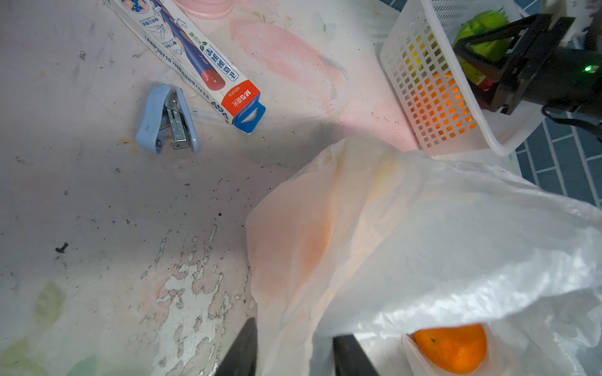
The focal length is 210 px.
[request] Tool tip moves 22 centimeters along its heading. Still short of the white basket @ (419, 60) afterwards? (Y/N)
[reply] Y.
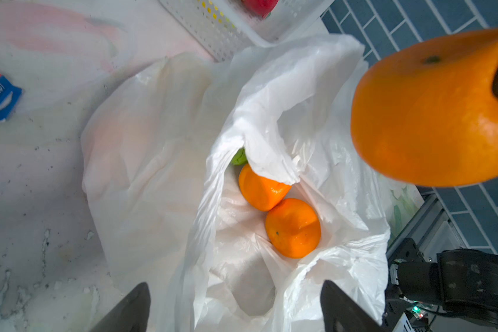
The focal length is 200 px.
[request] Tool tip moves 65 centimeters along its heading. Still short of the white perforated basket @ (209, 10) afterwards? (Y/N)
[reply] N.
